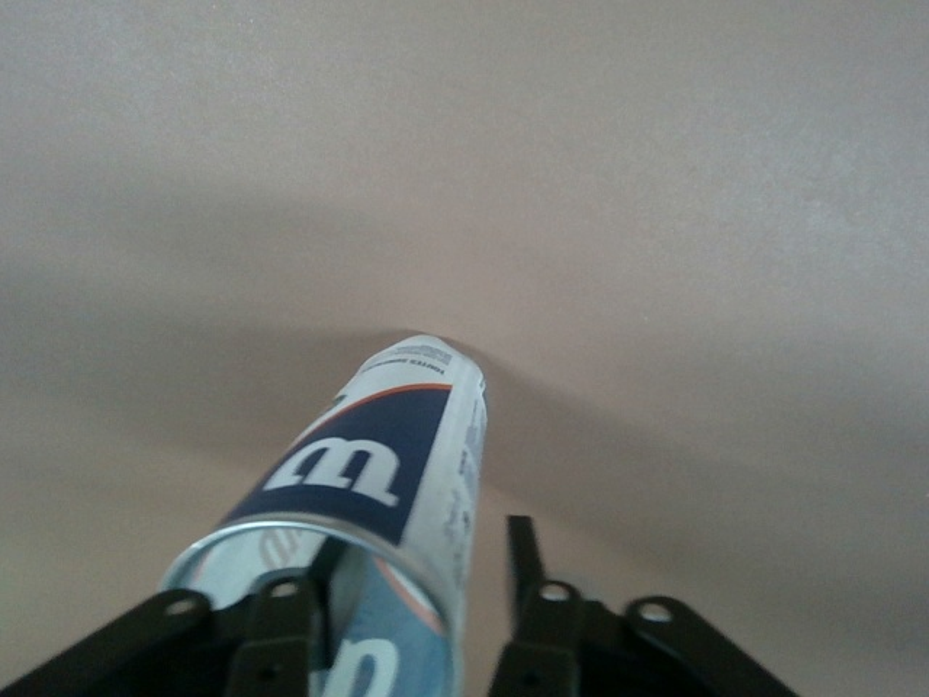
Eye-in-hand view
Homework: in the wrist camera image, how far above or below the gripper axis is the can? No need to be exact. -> Up by 1 inch
